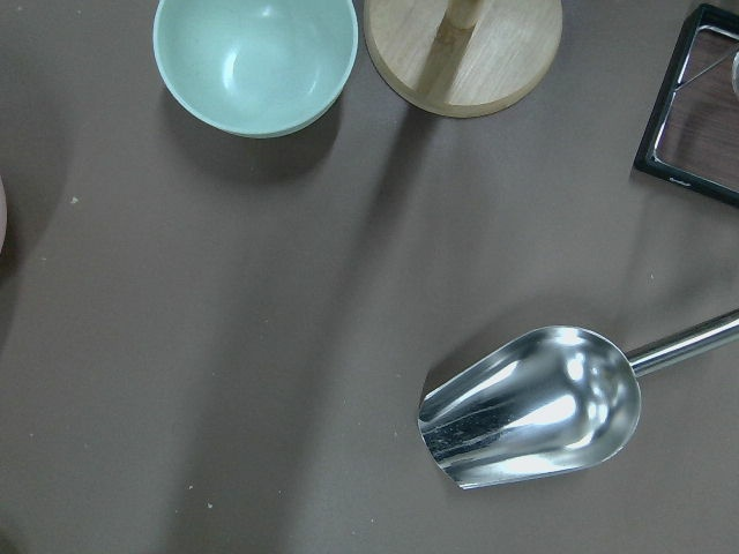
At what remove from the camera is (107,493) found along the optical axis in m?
0.38

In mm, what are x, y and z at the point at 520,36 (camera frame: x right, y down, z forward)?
(111, -179, 398)

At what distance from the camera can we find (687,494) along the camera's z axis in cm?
38.7

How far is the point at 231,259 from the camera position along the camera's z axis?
1.297 feet

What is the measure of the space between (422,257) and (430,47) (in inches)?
6.17

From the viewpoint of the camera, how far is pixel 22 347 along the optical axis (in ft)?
1.28

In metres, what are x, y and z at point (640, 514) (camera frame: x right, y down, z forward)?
(0.195, 0.173, 0.386)

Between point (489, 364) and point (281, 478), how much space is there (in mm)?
170

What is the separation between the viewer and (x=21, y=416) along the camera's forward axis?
387 millimetres

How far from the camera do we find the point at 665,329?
1.297 feet

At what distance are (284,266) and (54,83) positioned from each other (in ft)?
0.73

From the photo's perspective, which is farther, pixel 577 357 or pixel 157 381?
pixel 157 381

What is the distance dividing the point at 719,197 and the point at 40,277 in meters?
0.51

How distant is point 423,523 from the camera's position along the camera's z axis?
38.4cm

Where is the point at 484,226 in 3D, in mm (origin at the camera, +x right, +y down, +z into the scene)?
(85, -36, 398)

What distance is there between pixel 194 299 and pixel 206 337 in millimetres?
29

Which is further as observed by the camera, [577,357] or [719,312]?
[719,312]

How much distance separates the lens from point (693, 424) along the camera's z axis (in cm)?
39.0

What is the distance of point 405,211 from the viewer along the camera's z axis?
1.307 ft

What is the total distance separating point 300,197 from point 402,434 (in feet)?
0.62
